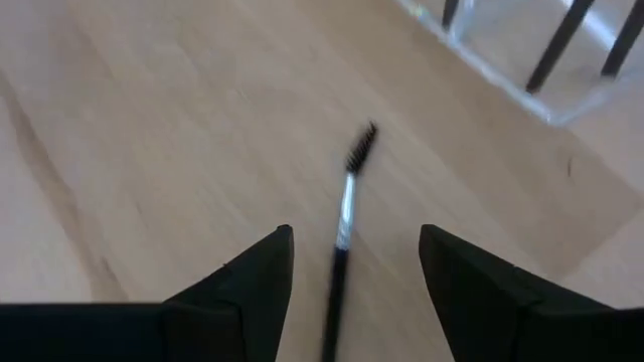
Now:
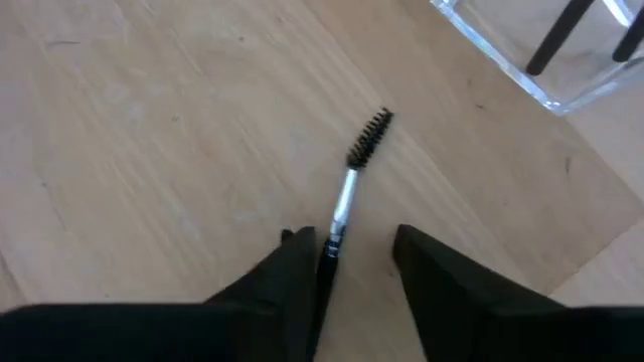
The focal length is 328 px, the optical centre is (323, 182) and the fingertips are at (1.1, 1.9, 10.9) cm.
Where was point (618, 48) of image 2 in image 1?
[605, 65]
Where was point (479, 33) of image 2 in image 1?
[483, 61]
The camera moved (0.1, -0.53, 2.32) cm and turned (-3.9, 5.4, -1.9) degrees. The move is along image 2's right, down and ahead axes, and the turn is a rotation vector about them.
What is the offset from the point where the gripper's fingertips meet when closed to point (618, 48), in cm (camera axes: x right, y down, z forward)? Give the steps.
Same point in image 1: (605, 65)
Lens distortion: small
Without the rotation = (605, 65) rotated by (3.9, -5.4, 1.9) degrees = (565, 57)
Parallax in x = 565 − 618 = -53 px
Pixels from centre = 565 − 323 = 242 px
Depth = (focal length × move right − pixels from centre × move ahead) / parallax = (328 × 0.1 − 242 × 2.32) / (-53) = (32.8 − 561.44) / (-53) = -528.64 / (-53) = 10.0 cm
Right of the camera = (x − centre x) × depth / focal length = (618 − 323) × 10.0 / 328 = 9.0 cm
Down from the camera = (y − centre y) × depth / focal length = (48 − 182) × 10.0 / 328 = -4.1 cm
Offset = (right, down, depth) − fingertips = (9.0, -4.1, 10.0) − (1.1, 1.9, 10.9) = (7.9, -6.0, -0.9) cm
Would the fingertips close on that exact spot? no
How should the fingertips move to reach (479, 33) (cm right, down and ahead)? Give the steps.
Same point in image 1: (483, 61)
Lens distortion: small
Without the rotation = (483, 61) rotated by (3.9, -5.4, 1.9) degrees = (454, 45)
Parallax in x = 454 − 479 = -25 px
Pixels from centre = 454 − 323 = 131 px
Depth = (focal length × move right − pixels from centre × move ahead) / parallax = (328 × 0.1 − 131 × 2.32) / (-25) = (32.8 − 303.92) / (-25) = -271.12 / (-25) = 10.8 cm
Right of the camera = (x − centre x) × depth / focal length = (479 − 323) × 10.8 / 328 = 5.1 cm
Down from the camera = (y − centre y) × depth / focal length = (33 − 182) × 10.8 / 328 = -4.9 cm
Offset = (right, down, depth) − fingertips = (5.1, -4.9, 10.8) − (1.1, 1.9, 10.9) = (4.0, -6.8, -0.1) cm
Would the fingertips close on that exact spot? no
